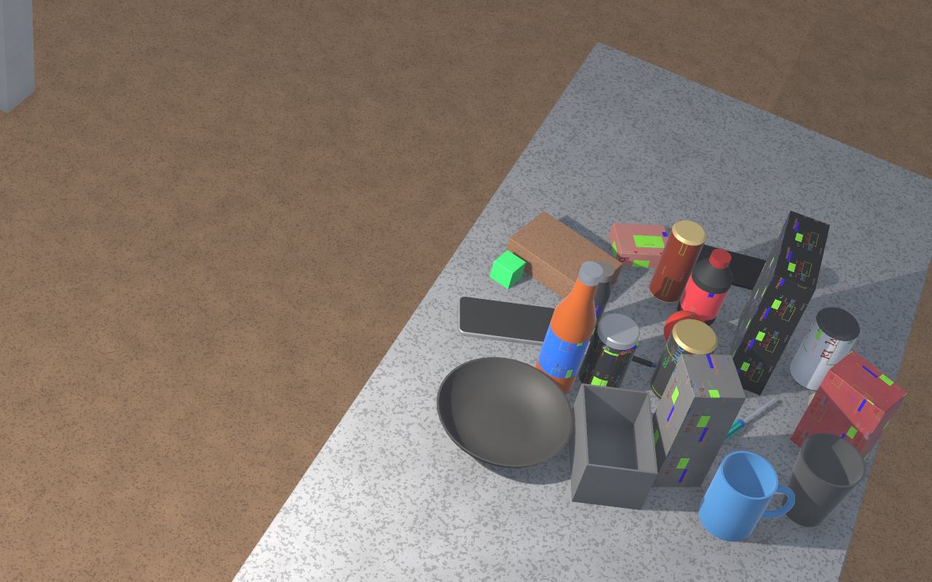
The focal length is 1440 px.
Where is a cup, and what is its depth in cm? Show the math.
Pixel: (829, 467)
Edge pixels: (808, 527), (841, 437)
Span in pixels = sqrt((841 - 808)^2 + (527 - 437)^2) = 96 px
True span: about 13.1 cm
Depth = focal length * true span / span in pixels = 1440 * 13.1 / 96 = 196.5 cm
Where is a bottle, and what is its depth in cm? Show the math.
Pixel: (571, 329)
Edge pixels: (552, 317), (592, 332)
Span in pixels = sqrt((592 - 552)^2 + (332 - 317)^2) = 43 px
True span: about 5.9 cm
Depth = focal length * true span / span in pixels = 1440 * 5.9 / 43 = 197.6 cm
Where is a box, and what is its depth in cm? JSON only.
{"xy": [556, 253], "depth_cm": 219.9}
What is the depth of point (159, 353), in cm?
303.2
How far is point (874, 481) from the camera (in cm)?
315.8
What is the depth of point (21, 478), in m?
2.757
